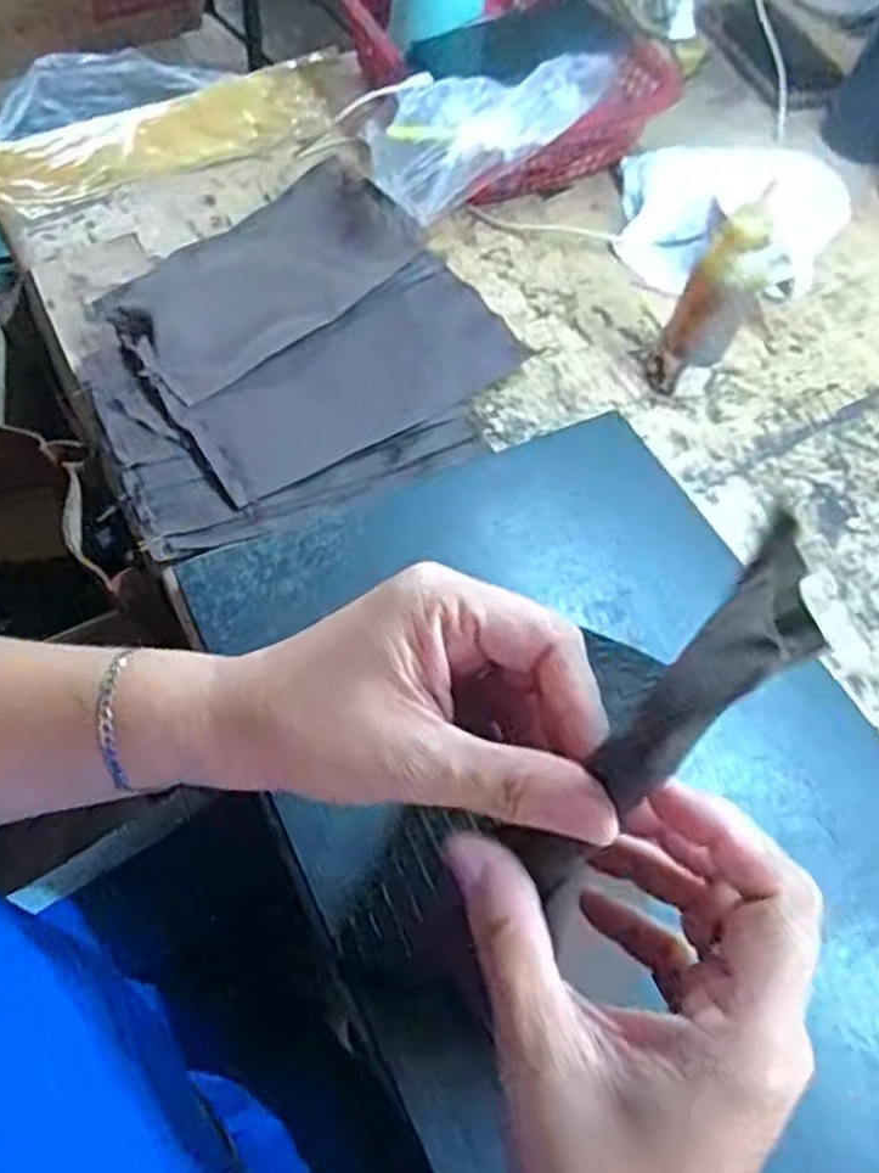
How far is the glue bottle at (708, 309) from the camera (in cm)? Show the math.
Opposite edges: (761, 201), (663, 394)
Actual span ≈ 13.5 cm
Apparent span = √((761 − 663)² + (394 − 201)²) = 216 px
Focal length ≈ 880 px
Depth = focal length × actual span ÷ apparent span = 880 × 13.5 ÷ 216 = 55.0 cm
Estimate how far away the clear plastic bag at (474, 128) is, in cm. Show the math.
Opposite edges: (388, 197), (608, 54)
Actual span ≈ 18.5 cm
Apparent span = √((608 − 388)² + (197 − 54)²) = 262 px
Depth = focal length × actual span ÷ apparent span = 880 × 18.5 ÷ 262 = 62.1 cm
